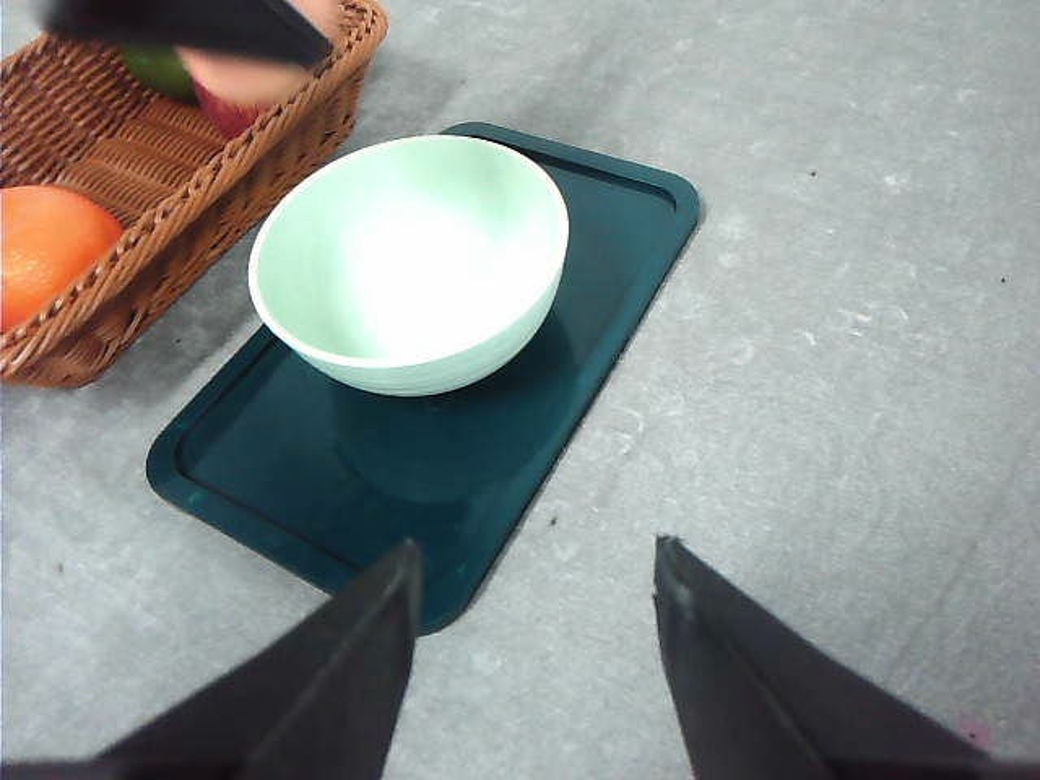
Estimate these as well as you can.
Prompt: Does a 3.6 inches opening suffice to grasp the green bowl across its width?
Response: no

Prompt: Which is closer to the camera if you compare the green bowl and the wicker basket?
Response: the green bowl

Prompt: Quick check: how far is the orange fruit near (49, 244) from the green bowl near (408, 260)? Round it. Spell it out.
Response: six inches

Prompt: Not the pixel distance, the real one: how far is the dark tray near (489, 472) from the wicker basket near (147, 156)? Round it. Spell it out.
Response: twelve inches

